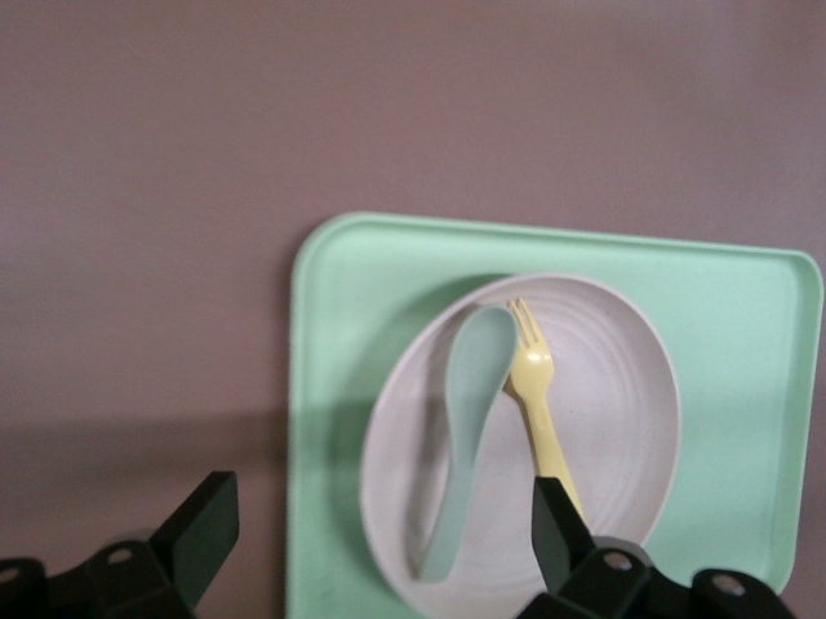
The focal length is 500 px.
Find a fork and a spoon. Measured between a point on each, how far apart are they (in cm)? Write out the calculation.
Fork: at (532, 370), depth ≈ 26.5 cm
Spoon: at (483, 348), depth ≈ 25.0 cm
Difference in the image plane ≈ 3.1 cm
Depth difference = 26.5 - 25.0 = 1.5 cm
Total distance = sqrt(difference in the image plane^2 + depth difference^2) = sqrt(3.1^2 + 1.5^2) = 3.4 cm
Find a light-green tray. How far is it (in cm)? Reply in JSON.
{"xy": [736, 310], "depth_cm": 34.7}
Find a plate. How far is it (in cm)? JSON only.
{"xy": [612, 393], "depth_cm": 29.8}
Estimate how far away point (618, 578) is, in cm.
10.0
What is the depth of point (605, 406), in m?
0.30
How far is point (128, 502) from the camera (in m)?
0.22
